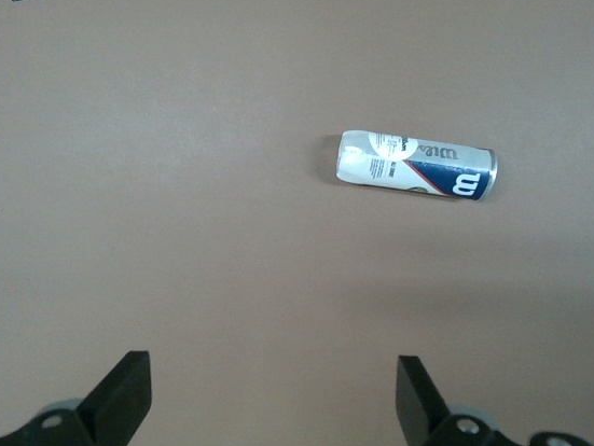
| true distance the surface at column 436, row 182 to the surface at column 289, row 177 | 21.7 cm |
| sensor-to-surface at column 436, row 182 distance | 57.7 cm |
| depth of the surface at column 478, row 26 | 61.4 cm |
| straight-line distance the surface at column 478, row 26 to the surface at column 38, row 392 | 91.5 cm |
